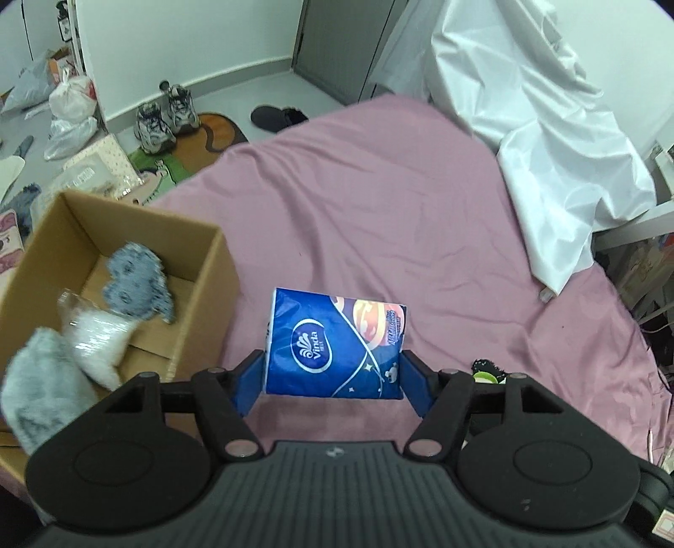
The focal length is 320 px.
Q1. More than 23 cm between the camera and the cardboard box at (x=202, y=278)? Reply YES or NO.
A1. NO.

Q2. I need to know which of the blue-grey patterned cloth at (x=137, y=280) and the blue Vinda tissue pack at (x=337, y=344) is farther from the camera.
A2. The blue-grey patterned cloth.

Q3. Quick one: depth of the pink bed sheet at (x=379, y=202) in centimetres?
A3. 33.2 cm.

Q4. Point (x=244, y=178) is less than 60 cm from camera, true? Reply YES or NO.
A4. YES.

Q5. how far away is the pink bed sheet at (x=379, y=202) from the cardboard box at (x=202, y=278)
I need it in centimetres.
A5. 22.6 cm.

